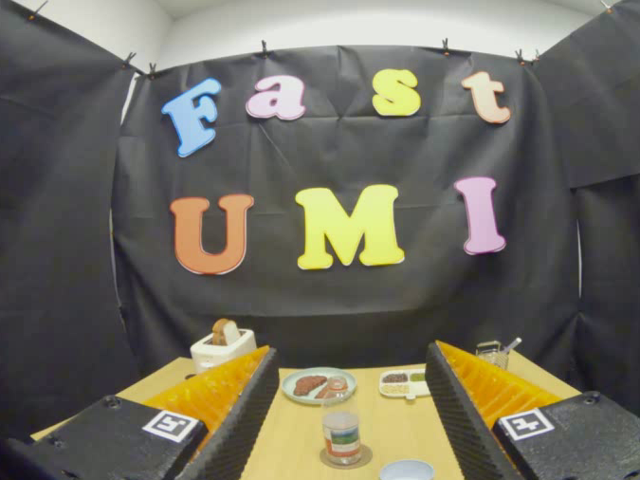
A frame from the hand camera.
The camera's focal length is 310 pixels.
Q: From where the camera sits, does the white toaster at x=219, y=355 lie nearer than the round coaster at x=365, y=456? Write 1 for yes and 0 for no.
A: 0
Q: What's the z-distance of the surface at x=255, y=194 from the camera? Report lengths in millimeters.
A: 1049
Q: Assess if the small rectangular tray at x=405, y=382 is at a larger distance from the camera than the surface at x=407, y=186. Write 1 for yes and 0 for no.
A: 0
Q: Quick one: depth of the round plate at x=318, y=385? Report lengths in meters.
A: 0.745
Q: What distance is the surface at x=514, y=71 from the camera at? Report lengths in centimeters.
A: 101.3
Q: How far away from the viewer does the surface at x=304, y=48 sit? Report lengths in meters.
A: 1.111
